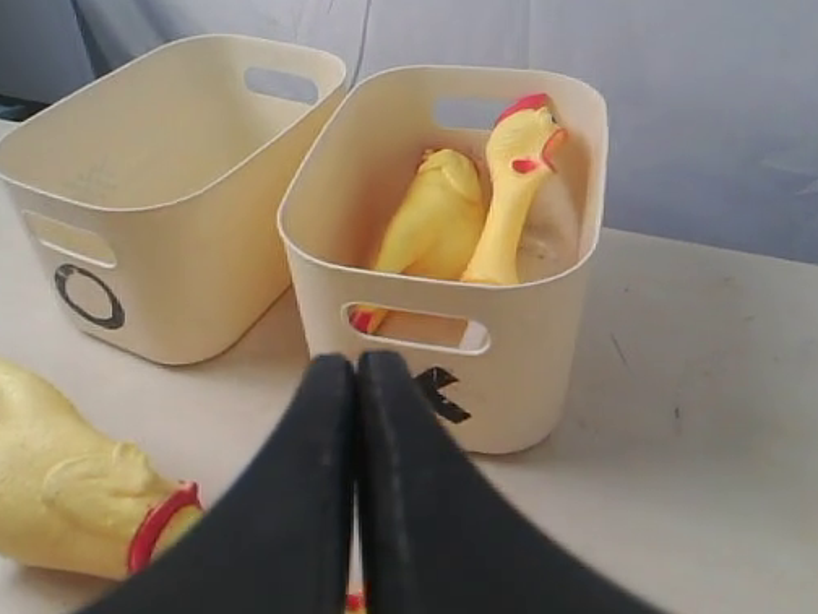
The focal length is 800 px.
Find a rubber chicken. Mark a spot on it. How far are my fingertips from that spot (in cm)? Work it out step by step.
Where the fingertips would meet: pixel (366, 422), depth ≈ 12.0 cm
Rubber chicken: pixel (435, 226), depth ≈ 54.9 cm
Forward = object depth - fingertip depth = 54.9 - 12.0 = 42.9 cm
Right of the fingertips ≈ 5.3 cm
Down from the fingertips ≈ -1.4 cm
Straight-line distance = √(forward² + right² + down²) = √(42.9² + 5.3² + (-1.4)²) = 43.2 cm
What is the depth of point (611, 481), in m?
0.46
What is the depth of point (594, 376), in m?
0.53
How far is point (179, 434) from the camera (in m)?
0.51
